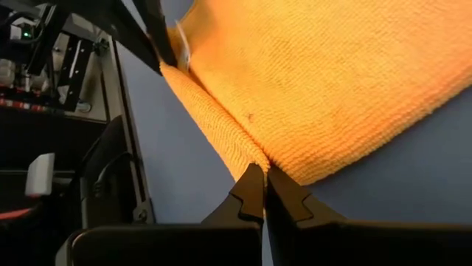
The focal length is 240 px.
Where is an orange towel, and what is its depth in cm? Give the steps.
Location: (320, 73)
Opposite edges: (174, 92), (458, 92)
Size in the image = 458 − 174 = 284 px
Real size ≈ 13.9 cm
Distance = focal length × real size ÷ size in the image = 240 × 13.9 ÷ 284 = 11.7 cm
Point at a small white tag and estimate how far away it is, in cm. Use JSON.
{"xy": [184, 60], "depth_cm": 16.9}
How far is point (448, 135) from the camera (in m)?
0.087
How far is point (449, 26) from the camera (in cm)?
8.6
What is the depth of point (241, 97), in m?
0.131
